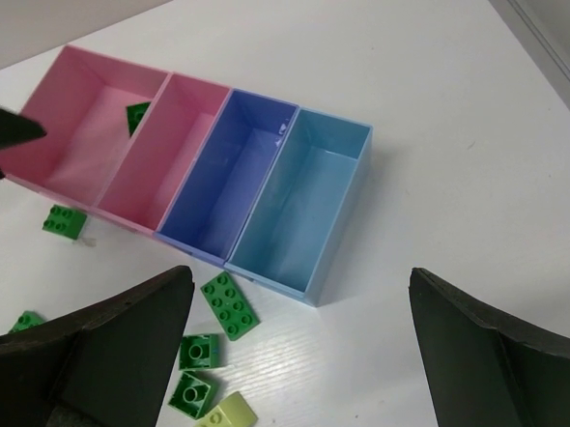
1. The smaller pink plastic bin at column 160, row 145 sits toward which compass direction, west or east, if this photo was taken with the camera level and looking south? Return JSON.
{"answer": "east"}
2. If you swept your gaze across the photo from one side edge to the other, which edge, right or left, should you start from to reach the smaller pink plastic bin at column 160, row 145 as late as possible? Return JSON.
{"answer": "right"}
